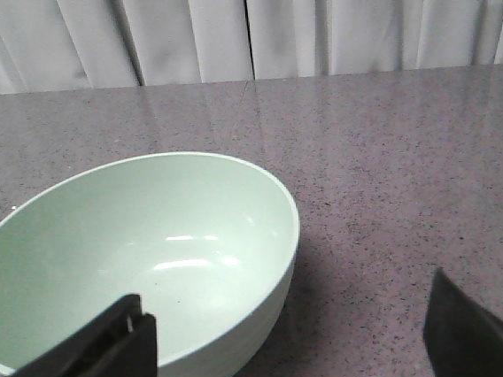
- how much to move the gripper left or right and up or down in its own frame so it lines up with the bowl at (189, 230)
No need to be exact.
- Left 79 mm and down 80 mm.
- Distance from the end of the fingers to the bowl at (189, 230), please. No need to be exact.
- 262 mm.
